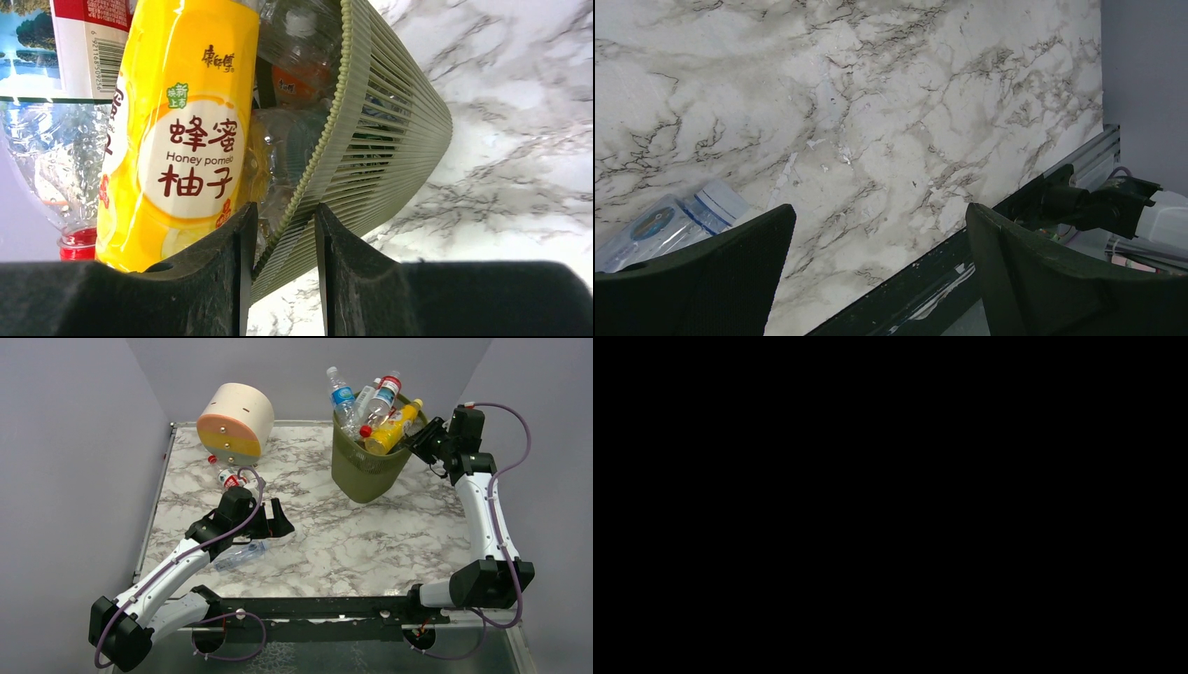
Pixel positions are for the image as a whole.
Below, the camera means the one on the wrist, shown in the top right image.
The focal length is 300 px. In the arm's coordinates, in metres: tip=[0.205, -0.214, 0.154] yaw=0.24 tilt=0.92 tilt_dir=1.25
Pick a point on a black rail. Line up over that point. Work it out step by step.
Black rail: at (931, 281)
Where the gripper would land: (788, 174)
Gap right in the image ~ 0.176 m
Gap up in the image ~ -0.155 m
Image right, in the arm's axes = (cos(yaw), sin(yaw)) = (cos(0.24), sin(0.24)) = (0.971, 0.238)
Image up, in the arm's axes = (-sin(yaw), cos(yaw)) = (-0.238, 0.971)
Move = gap right * image right + gap up * image up = 0.176 * (0.971, 0.238) + (-0.155) * (-0.238, 0.971) = (0.208, -0.109) m
Target = tip + move = (0.205, -0.214) + (0.208, -0.109) = (0.413, -0.323) m
Length of the move = sqrt(0.208**2 + (-0.109)**2) = 0.235 m
Lined up before moving (within 0.02 m)? 0.235 >= 0.02, so no
